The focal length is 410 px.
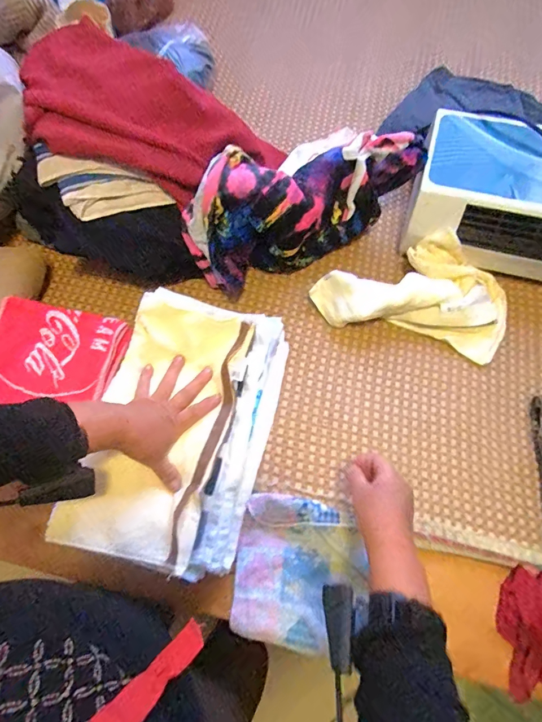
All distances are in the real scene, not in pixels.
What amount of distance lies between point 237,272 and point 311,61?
0.876 m

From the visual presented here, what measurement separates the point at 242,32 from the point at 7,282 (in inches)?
37.68

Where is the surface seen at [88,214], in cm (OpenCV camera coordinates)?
(-25.7, -20.8, 57.5)

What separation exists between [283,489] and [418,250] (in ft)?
1.362

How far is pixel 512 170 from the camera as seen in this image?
2.065 feet

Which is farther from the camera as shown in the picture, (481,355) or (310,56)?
(310,56)

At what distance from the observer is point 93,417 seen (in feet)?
1.364

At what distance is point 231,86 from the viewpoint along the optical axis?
1114mm

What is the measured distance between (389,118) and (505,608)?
84.9cm

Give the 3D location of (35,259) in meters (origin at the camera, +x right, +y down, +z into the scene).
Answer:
(-0.381, -0.165, 0.661)

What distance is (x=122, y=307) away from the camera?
26.56 inches

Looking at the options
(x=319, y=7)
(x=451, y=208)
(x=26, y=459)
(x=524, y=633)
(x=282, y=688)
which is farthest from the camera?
(x=319, y=7)

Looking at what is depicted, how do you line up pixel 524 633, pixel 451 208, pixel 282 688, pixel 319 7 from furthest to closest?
pixel 319 7 → pixel 282 688 → pixel 451 208 → pixel 524 633

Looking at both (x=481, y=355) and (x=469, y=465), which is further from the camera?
(x=481, y=355)

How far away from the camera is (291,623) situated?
512mm

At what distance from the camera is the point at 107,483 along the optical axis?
0.479 m

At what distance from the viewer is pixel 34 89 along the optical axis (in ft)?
1.901

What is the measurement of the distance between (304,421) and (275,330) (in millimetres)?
139

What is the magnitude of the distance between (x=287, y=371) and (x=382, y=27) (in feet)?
3.597

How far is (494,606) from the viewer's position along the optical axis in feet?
1.680

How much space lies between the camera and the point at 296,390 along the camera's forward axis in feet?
2.004

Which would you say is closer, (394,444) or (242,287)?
(394,444)

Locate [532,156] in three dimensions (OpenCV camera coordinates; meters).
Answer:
(0.400, -0.313, 0.624)
